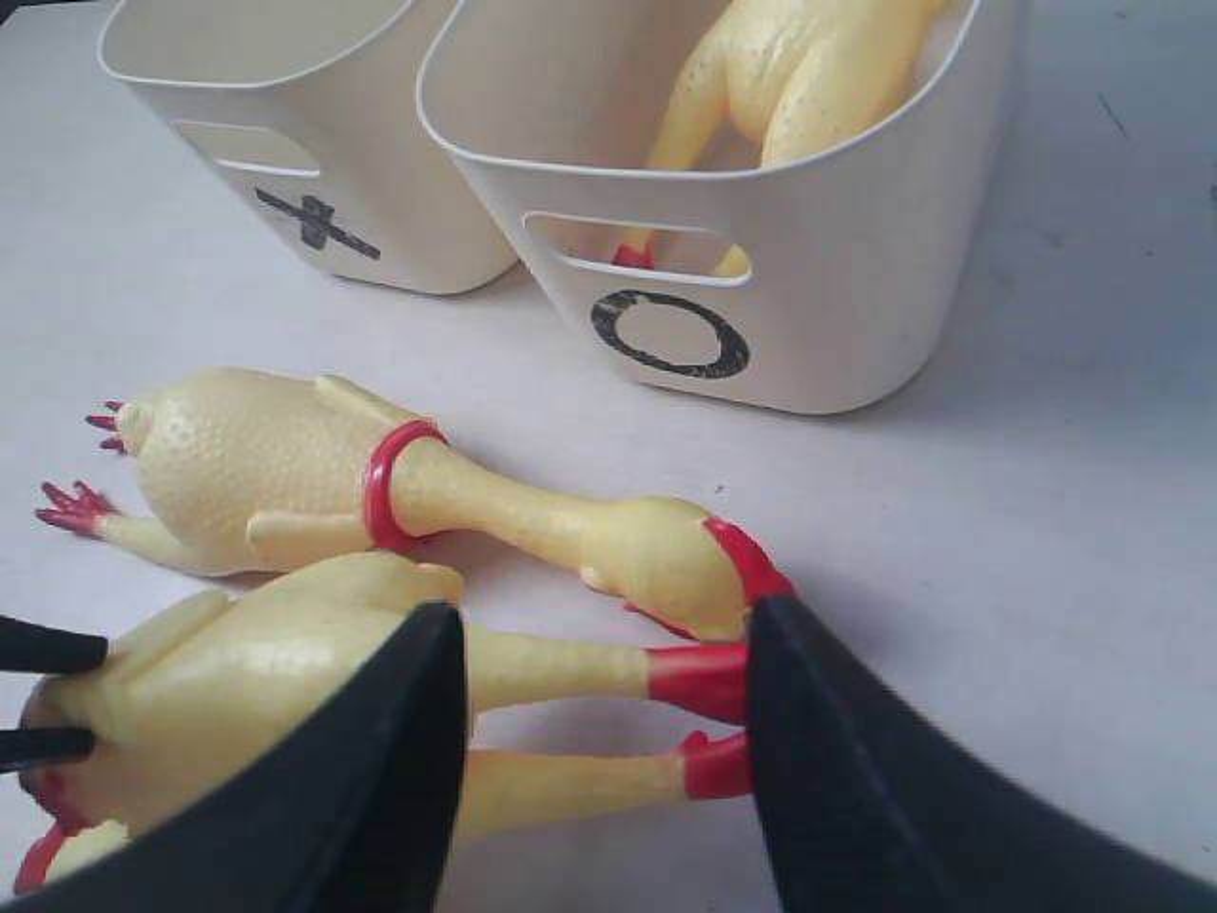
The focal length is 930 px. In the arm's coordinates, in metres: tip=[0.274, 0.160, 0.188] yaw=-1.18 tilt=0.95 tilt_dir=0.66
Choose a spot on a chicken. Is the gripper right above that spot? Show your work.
Chicken: at (276, 474)
Where the gripper would land: (822, 857)
Gap right in the image ~ -0.185 m
Gap up in the image ~ 0.132 m
Image right, in the arm's axes = (cos(yaw), sin(yaw)) = (cos(-1.18), sin(-1.18)) = (0.381, -0.925)
Image up, in the arm's axes = (-sin(yaw), cos(yaw)) = (0.925, 0.381)
Move = gap right * image right + gap up * image up = -0.185 * (0.381, -0.925) + 0.132 * (0.925, 0.381) = (0.052, 0.221) m
Target = tip + move = (0.274, 0.160) + (0.052, 0.221) = (0.326, 0.381) m
Distance to move = sqrt(0.052**2 + 0.221**2) = 0.227 m
Lined up (within 0.02 m)? 0.227 >= 0.02, so no
